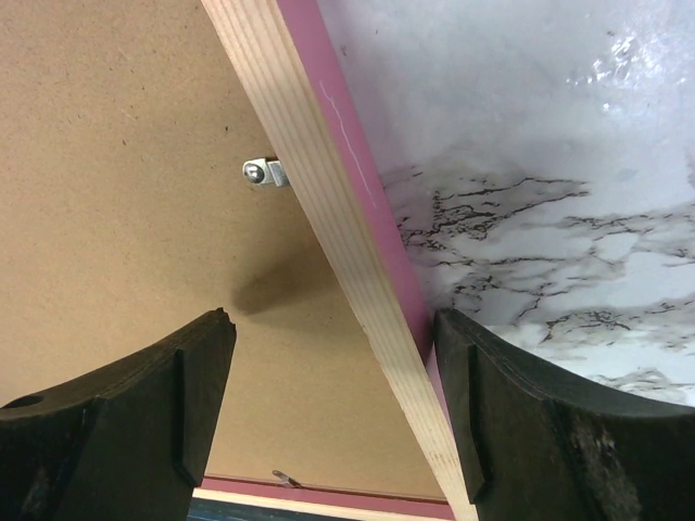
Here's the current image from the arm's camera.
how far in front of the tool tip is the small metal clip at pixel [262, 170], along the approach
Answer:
20 mm.
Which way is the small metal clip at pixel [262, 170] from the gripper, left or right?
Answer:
Left.
